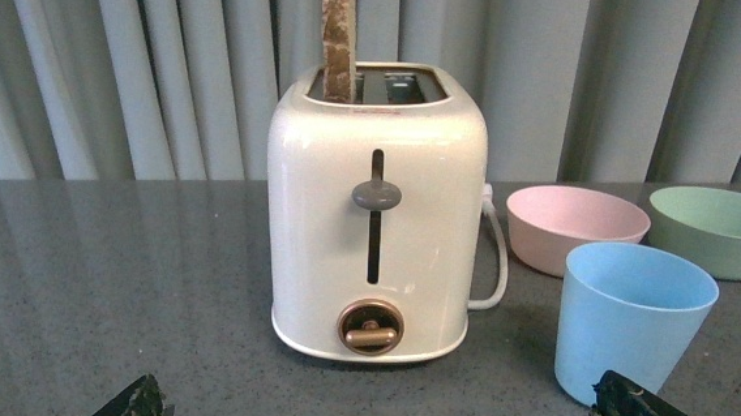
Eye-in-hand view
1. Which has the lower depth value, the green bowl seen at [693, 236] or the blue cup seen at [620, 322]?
the blue cup
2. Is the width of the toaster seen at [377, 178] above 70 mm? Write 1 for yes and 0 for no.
1
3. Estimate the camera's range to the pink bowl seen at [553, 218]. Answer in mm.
508 mm
